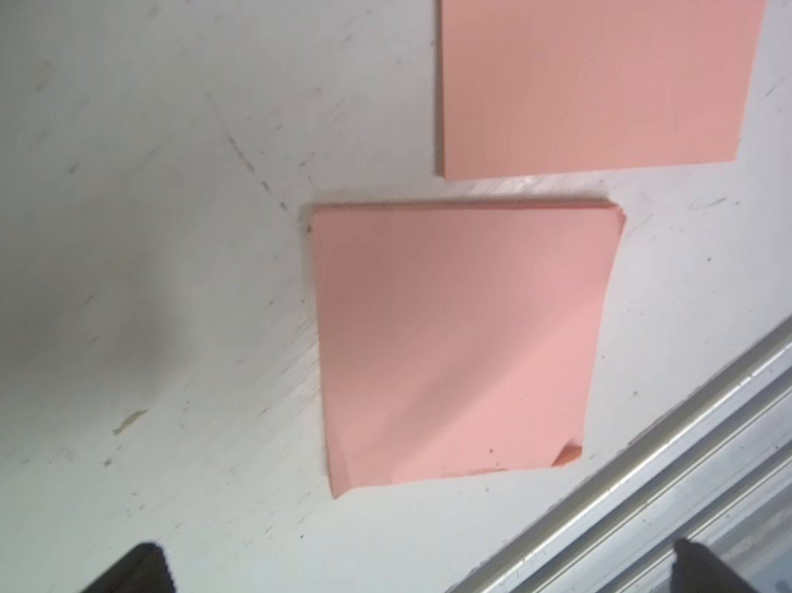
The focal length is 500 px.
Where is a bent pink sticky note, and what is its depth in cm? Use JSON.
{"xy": [457, 291], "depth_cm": 13.1}
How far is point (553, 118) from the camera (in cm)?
11.9
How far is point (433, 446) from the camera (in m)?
0.149
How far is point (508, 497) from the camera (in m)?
0.164
